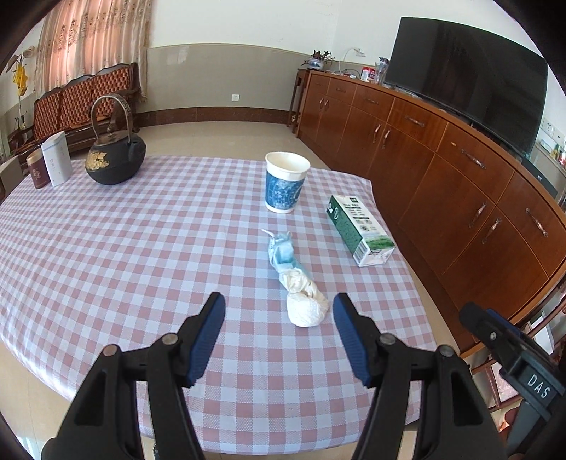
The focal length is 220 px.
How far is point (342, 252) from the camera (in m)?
0.308
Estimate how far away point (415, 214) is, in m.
0.910
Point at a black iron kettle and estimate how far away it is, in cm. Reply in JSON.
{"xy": [116, 155], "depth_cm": 30.5}
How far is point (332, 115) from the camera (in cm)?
144.4
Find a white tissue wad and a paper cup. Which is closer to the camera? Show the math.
White tissue wad: pixel (307, 304), depth ~ 20.8 cm
Paper cup: pixel (283, 194), depth ~ 32.0 cm
Compare the depths: 20.8 < 32.0
Closer to the camera: white tissue wad
